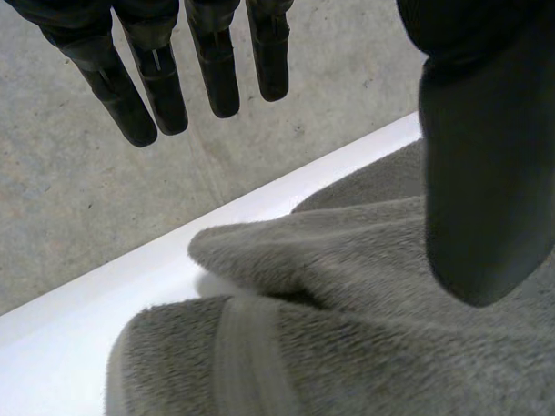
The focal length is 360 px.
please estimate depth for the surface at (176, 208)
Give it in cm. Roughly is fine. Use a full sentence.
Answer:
From the lens, the surface at (176, 208) is about 66 cm away.
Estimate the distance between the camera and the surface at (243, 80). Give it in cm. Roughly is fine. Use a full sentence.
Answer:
The range from the camera to the surface at (243, 80) is 68 cm.
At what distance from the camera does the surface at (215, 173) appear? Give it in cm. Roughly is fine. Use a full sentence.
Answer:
In camera coordinates, the surface at (215, 173) has a depth of 68 cm.
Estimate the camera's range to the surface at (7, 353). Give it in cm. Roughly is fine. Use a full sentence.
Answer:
The image puts the surface at (7, 353) at a depth of 40 cm.
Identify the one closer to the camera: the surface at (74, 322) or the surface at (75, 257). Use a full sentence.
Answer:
Between the surface at (74, 322) and the surface at (75, 257), the lens is nearest to the surface at (74, 322).
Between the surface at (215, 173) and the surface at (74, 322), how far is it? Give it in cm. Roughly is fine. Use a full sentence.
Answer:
The segment joining the surface at (74, 322) and the surface at (215, 173) has a length of 36 cm.
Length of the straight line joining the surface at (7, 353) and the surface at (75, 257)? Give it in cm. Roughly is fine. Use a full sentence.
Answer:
The segment joining the surface at (7, 353) and the surface at (75, 257) has a length of 21 cm.
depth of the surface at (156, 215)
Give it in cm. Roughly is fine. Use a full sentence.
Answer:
In this image, the depth of the surface at (156, 215) is roughly 64 cm.
